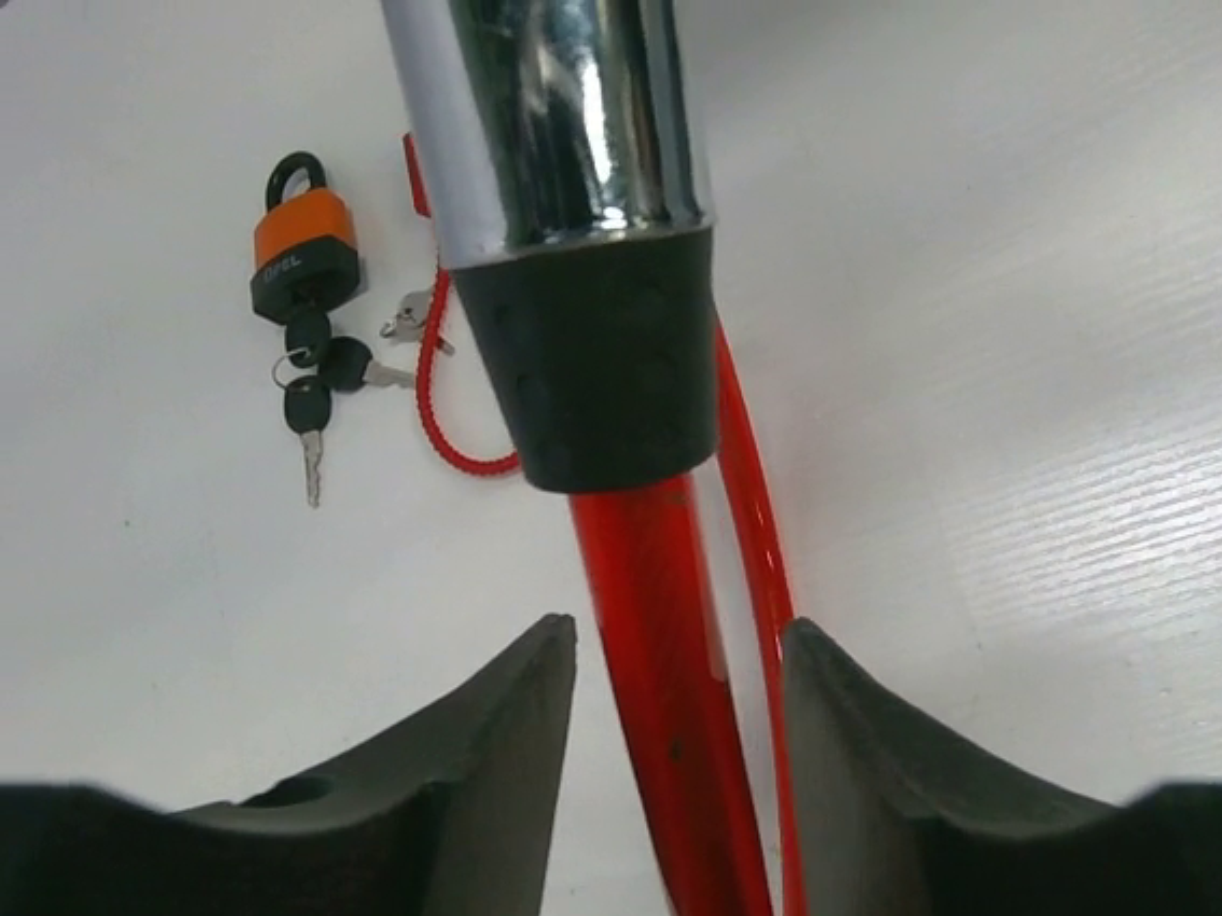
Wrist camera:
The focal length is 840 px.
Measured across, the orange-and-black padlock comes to 41 millimeters.
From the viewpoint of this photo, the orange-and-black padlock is 330 millimeters away.
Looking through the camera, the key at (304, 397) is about 341 millimeters away.
